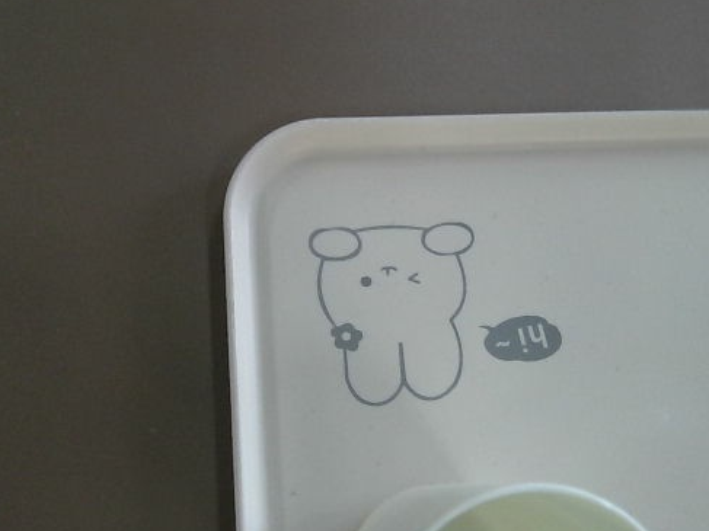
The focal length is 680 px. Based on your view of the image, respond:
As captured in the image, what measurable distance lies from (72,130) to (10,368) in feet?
0.28

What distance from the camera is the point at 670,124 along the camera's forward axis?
26.4 centimetres

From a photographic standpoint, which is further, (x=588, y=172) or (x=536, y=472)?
(x=588, y=172)

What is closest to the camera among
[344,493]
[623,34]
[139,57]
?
[344,493]

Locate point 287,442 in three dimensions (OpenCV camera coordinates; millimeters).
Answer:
(-22, 59, 225)

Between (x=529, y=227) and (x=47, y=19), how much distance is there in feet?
0.63

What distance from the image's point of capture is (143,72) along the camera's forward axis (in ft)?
0.80

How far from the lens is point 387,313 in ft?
0.78

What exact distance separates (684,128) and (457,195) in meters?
0.09

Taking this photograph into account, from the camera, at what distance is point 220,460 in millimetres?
223

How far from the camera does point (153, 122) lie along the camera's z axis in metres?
0.24

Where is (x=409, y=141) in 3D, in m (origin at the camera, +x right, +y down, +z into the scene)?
(0.020, -0.045, 0.249)

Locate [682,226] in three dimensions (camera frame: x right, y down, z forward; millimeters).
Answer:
(125, -15, 261)

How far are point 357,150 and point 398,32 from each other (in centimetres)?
5.2

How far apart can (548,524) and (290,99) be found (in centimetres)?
17.1

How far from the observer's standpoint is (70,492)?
0.21 m

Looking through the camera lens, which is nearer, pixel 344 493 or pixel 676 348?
pixel 344 493

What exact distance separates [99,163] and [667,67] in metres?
0.22

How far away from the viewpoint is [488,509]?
220mm

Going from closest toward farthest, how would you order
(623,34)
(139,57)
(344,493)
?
(344,493)
(139,57)
(623,34)

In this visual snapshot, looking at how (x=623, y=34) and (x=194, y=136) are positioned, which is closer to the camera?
(x=194, y=136)

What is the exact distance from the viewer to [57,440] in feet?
0.71

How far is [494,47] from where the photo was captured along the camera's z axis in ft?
0.87
